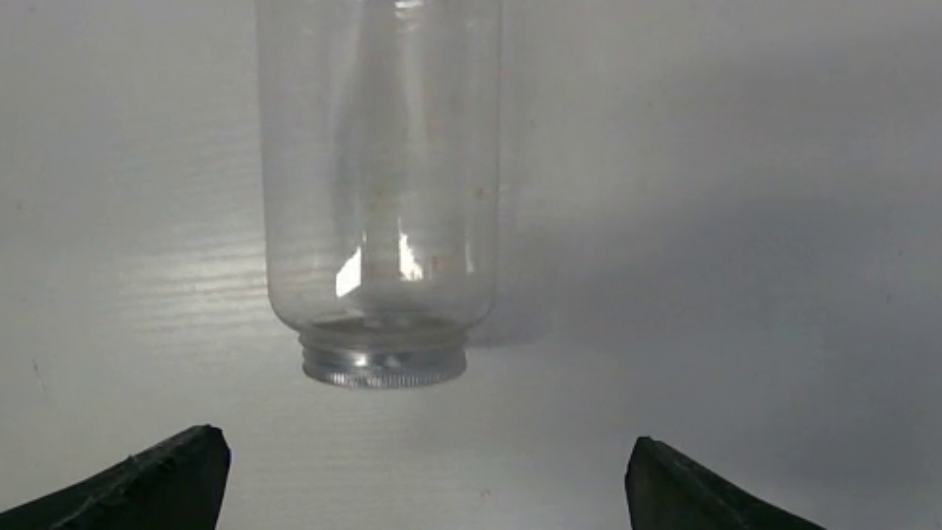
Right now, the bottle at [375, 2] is 0.171 m from the gripper tips.
